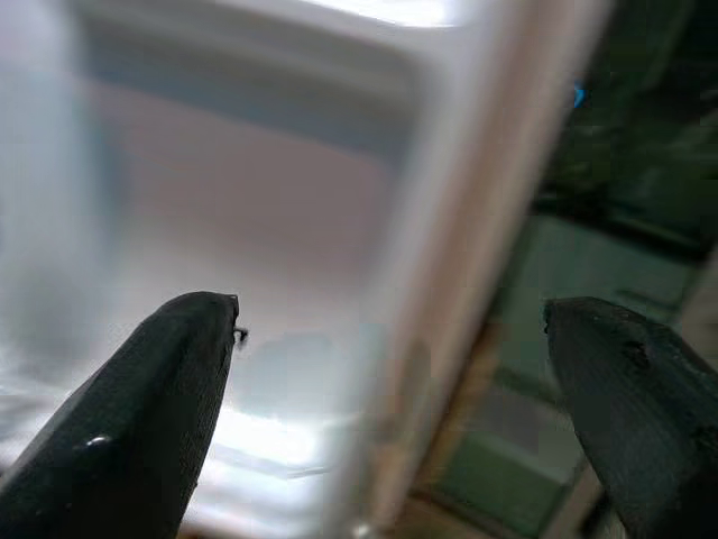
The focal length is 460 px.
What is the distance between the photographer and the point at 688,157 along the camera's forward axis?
2.939 feet

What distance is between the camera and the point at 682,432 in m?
0.062

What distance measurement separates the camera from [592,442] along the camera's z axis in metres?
0.083

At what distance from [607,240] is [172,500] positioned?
1.003 m

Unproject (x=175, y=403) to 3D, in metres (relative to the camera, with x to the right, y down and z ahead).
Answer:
(-0.028, 0.021, 0.069)

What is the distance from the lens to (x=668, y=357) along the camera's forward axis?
0.227ft

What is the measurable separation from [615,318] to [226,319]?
2.91 inches

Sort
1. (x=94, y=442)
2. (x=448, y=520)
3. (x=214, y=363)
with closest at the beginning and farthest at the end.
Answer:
(x=94, y=442)
(x=214, y=363)
(x=448, y=520)

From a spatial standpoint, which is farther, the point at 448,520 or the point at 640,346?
the point at 448,520

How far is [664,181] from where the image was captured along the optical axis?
90.2cm

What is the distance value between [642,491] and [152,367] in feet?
0.251

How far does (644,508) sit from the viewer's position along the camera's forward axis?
0.070 metres

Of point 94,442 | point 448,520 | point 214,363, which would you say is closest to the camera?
point 94,442

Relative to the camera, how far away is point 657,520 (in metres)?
0.068

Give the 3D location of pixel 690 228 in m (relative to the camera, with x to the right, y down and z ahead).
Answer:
(0.665, -0.070, 0.906)

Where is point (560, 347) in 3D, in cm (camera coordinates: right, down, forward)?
(4.2, 1.8, 9.5)

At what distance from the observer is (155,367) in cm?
6.6

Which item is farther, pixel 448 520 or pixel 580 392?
pixel 448 520

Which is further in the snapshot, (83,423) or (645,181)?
(645,181)

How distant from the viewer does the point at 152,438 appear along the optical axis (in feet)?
0.207

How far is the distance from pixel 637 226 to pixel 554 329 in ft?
3.181
